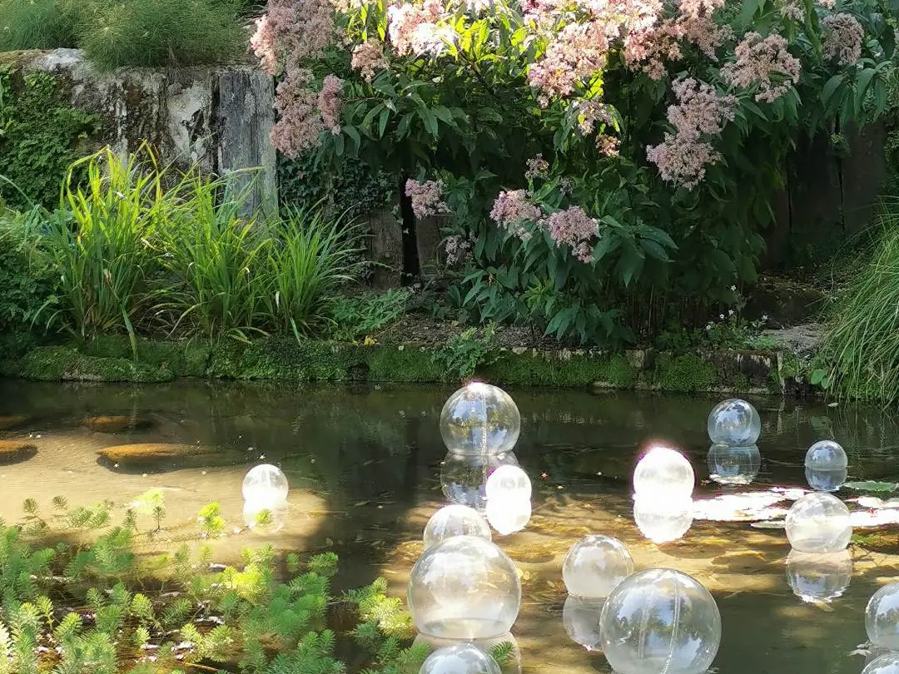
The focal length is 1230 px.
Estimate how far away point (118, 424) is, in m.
6.68
